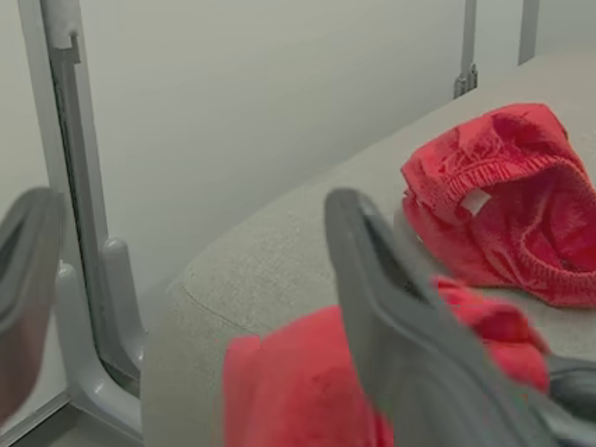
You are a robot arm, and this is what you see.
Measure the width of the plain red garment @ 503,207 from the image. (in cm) The plain red garment @ 503,207 measures 10.5cm across.
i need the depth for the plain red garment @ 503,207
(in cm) The plain red garment @ 503,207 lies at roughly 45.8cm from the camera.
